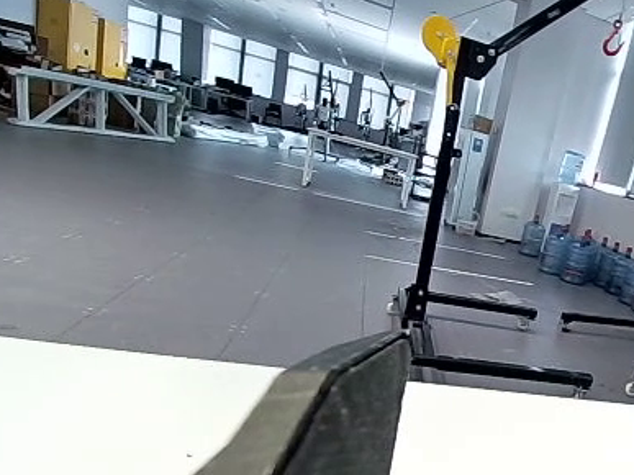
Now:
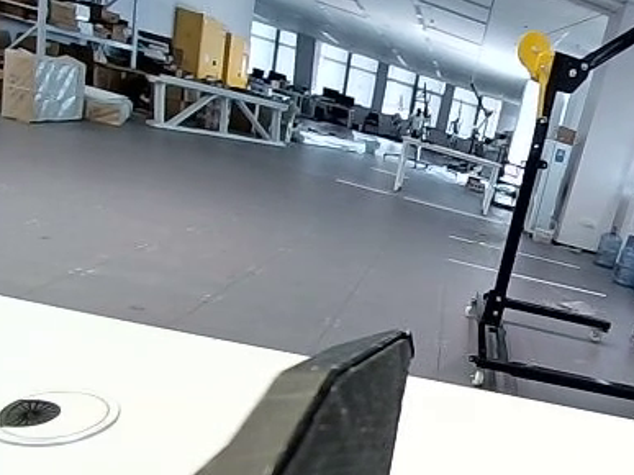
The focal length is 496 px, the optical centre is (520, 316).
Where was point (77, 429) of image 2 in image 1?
out of view
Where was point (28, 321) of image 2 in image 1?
out of view
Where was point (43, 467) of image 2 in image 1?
out of view
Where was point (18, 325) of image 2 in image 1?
out of view
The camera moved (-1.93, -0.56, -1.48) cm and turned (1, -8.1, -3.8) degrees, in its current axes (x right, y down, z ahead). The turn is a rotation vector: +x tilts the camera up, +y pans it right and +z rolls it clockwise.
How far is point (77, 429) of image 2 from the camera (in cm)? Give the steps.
Same point in image 1: out of view, so can't triangulate
Depth ≈ 30.1 cm
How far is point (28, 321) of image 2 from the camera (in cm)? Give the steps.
Same point in image 1: out of view, so can't triangulate
Depth ≈ 39.5 cm
